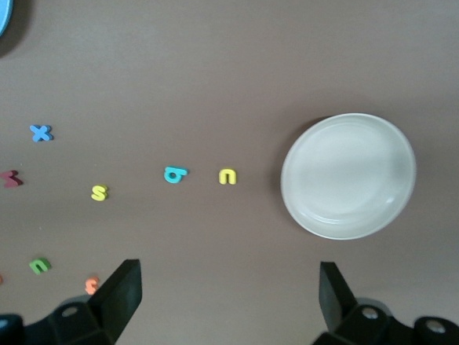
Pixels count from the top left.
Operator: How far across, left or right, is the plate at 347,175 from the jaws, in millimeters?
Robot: right by 160
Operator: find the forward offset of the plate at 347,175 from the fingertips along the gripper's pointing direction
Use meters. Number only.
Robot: 0.303
